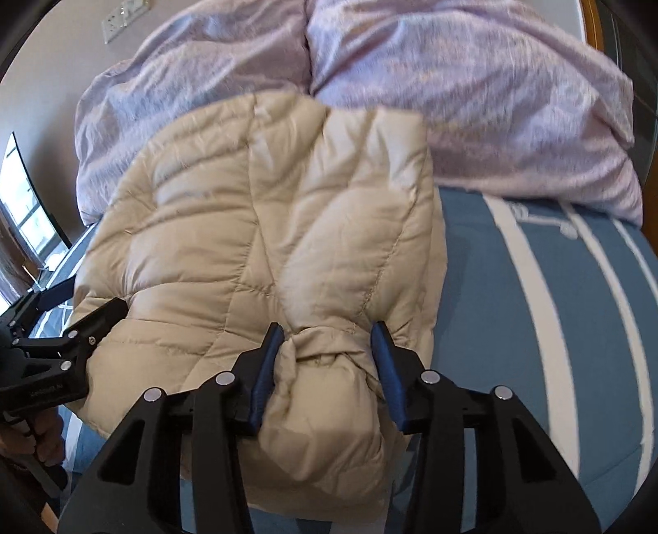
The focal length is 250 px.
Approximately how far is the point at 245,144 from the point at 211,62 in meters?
0.25

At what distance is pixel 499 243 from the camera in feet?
0.62

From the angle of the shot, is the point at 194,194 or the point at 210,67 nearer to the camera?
the point at 194,194

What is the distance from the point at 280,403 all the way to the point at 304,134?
13.8cm

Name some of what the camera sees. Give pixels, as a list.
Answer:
- jacket (329,229)

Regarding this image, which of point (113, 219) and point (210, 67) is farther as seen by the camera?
point (210, 67)

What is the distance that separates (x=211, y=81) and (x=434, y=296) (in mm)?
356

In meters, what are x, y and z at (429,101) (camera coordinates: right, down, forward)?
(0.107, -0.174, 0.211)

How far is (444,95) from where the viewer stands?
0.20 meters

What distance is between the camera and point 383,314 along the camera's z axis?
0.342 ft

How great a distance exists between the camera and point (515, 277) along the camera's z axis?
16.1 cm

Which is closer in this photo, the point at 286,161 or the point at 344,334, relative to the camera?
the point at 344,334

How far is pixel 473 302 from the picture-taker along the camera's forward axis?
15.4cm

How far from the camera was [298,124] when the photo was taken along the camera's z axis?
0.455 ft

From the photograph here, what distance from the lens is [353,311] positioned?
10.1cm

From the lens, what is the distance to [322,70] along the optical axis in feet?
0.82

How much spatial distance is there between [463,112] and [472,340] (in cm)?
22.6

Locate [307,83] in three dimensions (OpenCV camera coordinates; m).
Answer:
(-0.029, -0.258, 0.290)
